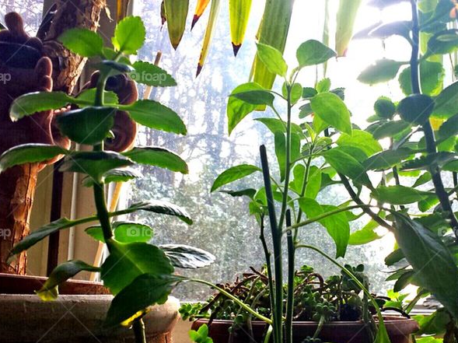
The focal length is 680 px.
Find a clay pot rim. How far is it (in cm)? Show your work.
Position in the image: (388, 321)
Endpoints: (194, 323), (417, 324)
Apparent size = √((417 - 194)² + (324 - 323)²) = 223 px
Real size ≈ 22.2 cm
Depth = focal length × real size / apparent size = 680 × 22.2 / 223 = 67.7 cm
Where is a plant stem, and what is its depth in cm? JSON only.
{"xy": [277, 262], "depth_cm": 53.9}
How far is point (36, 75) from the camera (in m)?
0.752
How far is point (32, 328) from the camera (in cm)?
56.7
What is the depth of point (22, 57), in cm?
76.3
